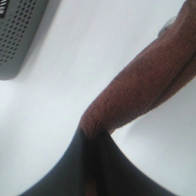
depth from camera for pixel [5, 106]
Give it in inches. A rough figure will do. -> It's 20 in away.
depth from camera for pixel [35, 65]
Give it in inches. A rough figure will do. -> It's 18 in away.
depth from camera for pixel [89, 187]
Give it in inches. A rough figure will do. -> It's 4 in away.
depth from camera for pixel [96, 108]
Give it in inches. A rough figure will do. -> It's 4 in away.
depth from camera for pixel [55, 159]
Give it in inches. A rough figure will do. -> It's 16 in away.
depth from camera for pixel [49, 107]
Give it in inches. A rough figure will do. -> It's 17 in away.
